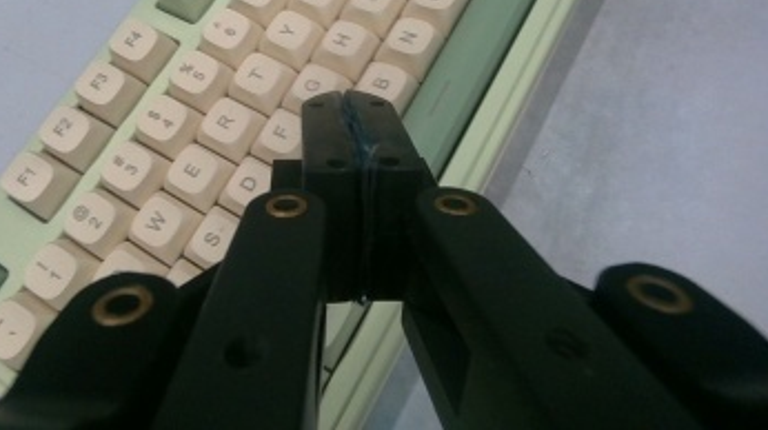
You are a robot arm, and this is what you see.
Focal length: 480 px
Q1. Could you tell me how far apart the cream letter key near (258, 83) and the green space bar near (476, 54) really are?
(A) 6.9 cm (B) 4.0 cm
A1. A

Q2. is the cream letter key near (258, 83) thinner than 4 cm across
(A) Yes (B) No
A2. A

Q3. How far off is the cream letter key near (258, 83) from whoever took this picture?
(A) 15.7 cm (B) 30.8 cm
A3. A

